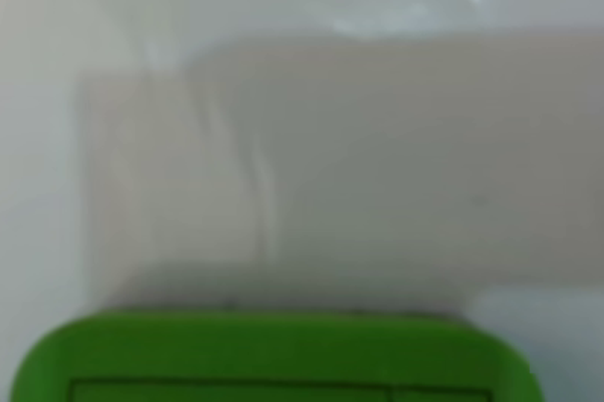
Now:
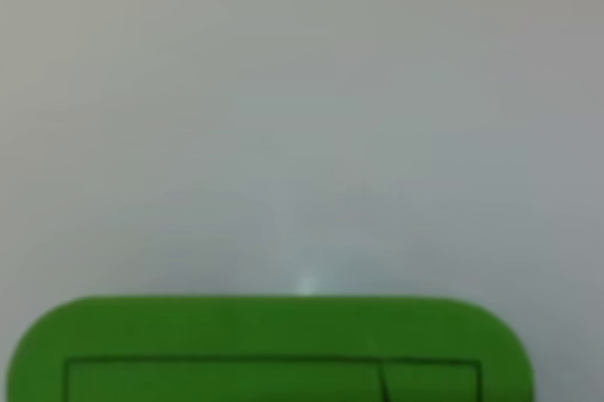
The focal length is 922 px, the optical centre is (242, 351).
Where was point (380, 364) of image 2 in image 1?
moved
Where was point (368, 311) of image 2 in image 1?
moved
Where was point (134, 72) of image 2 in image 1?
out of view
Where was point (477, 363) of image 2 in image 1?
moved
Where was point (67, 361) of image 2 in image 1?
moved
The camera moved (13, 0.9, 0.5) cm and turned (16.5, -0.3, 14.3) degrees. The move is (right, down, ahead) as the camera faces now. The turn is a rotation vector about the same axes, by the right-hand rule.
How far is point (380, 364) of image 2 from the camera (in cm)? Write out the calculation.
Same point in image 1: it moved, so can't triangulate
Depth by eye: about 9.7 cm
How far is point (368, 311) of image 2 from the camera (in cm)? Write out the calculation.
Same point in image 1: it moved, so can't triangulate
Depth by eye: about 9.7 cm
